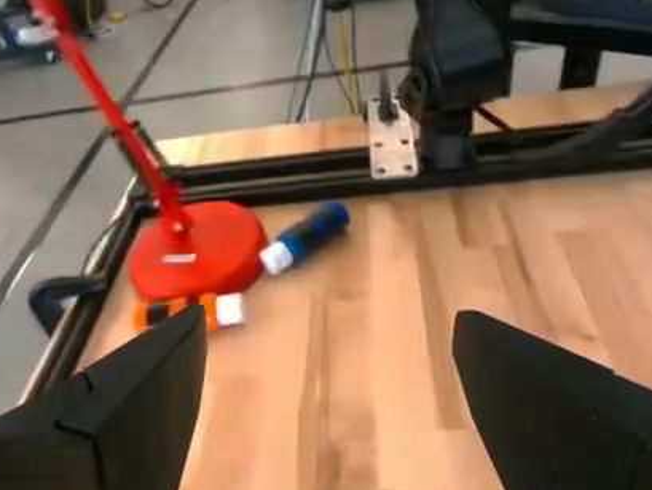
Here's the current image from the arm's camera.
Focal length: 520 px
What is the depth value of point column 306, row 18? Point column 306, row 18 sits about 337 centimetres away.
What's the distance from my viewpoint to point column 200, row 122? Depth: 252 centimetres.
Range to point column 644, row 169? I'd say 55 centimetres.
